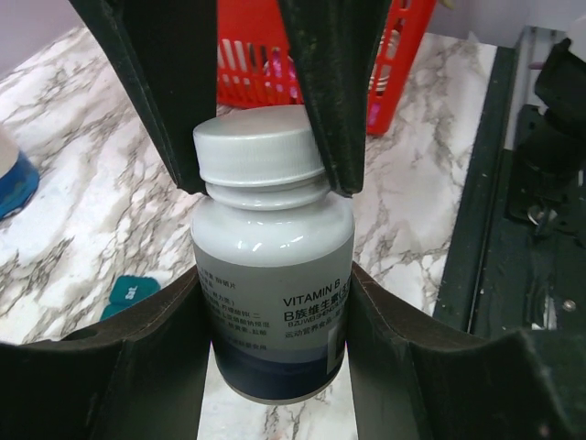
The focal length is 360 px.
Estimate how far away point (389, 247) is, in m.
0.37
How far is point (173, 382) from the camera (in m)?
0.09
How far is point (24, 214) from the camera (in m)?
0.41
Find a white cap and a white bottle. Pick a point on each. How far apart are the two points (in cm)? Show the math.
White cap: pixel (255, 147), depth: about 8.2 cm
White bottle: pixel (273, 234), depth: about 9.2 cm
Offset in the image plane: about 2.0 cm
Depth offset = 9.2 - 8.2 = 1.0 cm
Distance = sqrt(offset in the image plane^2 + depth offset^2) = sqrt(2.0^2 + 1.0^2) = 2.2 cm
